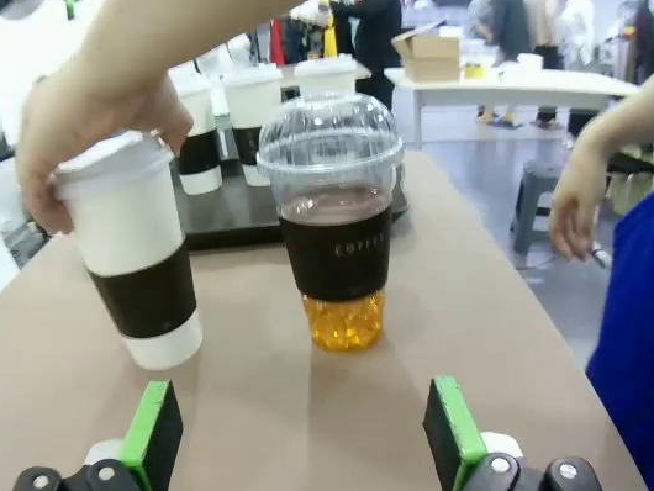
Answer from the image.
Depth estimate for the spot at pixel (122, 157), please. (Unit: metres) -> 0.247 metres
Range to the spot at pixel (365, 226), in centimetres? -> 26.7 centimetres
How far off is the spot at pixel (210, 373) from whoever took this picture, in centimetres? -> 31.4 centimetres
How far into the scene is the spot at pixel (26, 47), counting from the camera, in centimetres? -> 280.5 centimetres
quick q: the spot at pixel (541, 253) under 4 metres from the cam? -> yep
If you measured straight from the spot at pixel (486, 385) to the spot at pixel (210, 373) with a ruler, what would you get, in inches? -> 7.8 inches
